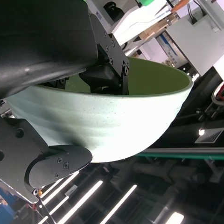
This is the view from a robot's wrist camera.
Q1. Find the distance between the surface at (187, 157) and the surface at (170, 157).
A1. 0.57 m

Q2. Guess how far the surface at (187, 157) is from the lens.
A2. 4.21 m

Q3. How far is the surface at (217, 105) from me, looking through this camera?
A3. 5.48 m

Q4. Tell me the distance from the viewpoint to the surface at (217, 45).
A4. 1.23 m

Q5. Distance from camera to the surface at (187, 130): does it exceed 7 m? (yes/no)
A5. No

Q6. Check whether the surface at (170, 157) lies at a greater depth than the surface at (176, 196). (yes/no)
A6. Yes

Q7. How far back from the lens is the surface at (158, 168)?
A7. 4.79 m

